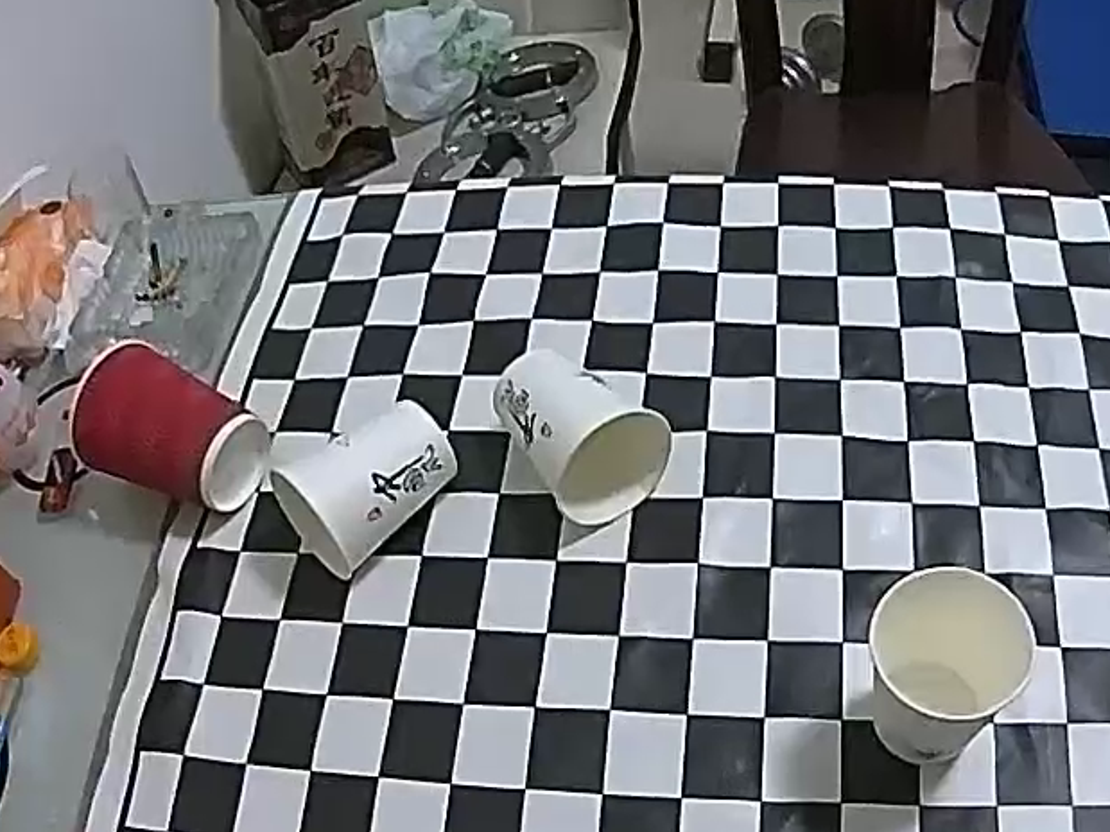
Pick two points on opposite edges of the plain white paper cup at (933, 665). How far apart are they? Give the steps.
Physical size ≈ 6.6 cm
Edges: (872, 665), (1030, 665)
Size in pixels = 1030 - 872 = 158 px
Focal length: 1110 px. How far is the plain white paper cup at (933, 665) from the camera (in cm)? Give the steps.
Distance from the camera = focal length * physical size / size in pixels = 1110 * 6.6 / 158 = 46.4 cm
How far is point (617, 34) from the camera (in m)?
1.275
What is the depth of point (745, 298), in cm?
64.6
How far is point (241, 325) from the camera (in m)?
0.666
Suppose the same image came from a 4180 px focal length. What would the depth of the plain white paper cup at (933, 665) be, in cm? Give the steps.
Distance from the camera = focal length * physical size / size in pixels = 4180 * 6.6 / 158 = 174.6 cm
